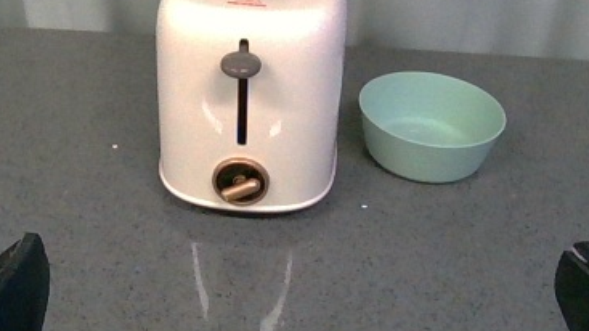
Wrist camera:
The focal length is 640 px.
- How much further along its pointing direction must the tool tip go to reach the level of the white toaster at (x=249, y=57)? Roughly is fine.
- 11 inches in the pointing direction.
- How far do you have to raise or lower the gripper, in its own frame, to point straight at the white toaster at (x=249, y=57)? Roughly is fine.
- Move 3 inches down.
